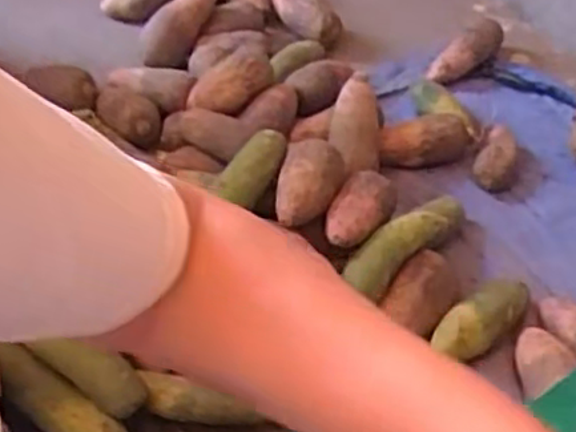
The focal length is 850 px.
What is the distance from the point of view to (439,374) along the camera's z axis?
34.2 cm

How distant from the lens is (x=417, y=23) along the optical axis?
1.757 metres

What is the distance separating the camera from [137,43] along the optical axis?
4.689 feet

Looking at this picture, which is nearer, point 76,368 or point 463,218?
point 76,368

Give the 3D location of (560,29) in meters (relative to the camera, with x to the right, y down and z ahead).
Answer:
(0.508, -0.347, 1.562)

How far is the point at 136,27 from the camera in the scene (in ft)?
4.812

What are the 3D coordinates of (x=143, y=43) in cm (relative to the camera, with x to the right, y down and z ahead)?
(-23.9, -28.5, 141.6)

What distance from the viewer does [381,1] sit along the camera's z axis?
5.875 ft

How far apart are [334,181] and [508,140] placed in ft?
1.233

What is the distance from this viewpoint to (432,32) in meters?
1.733

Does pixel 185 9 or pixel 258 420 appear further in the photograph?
pixel 185 9

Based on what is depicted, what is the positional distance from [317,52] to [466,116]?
279mm

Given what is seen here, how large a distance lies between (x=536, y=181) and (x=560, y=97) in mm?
217

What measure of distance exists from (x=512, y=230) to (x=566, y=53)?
469 mm

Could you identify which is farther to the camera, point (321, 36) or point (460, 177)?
point (321, 36)

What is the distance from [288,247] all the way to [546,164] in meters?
1.015

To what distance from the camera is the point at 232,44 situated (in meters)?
1.392

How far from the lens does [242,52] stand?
133.4 centimetres

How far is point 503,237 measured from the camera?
1.223 meters

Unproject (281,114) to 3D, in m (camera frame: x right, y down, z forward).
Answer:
(-0.009, -0.145, 1.223)

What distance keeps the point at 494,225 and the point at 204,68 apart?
498 mm

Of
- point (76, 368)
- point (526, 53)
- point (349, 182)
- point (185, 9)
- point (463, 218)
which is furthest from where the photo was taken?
point (526, 53)

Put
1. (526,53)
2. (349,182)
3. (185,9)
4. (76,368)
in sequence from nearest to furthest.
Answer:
1. (76,368)
2. (349,182)
3. (185,9)
4. (526,53)
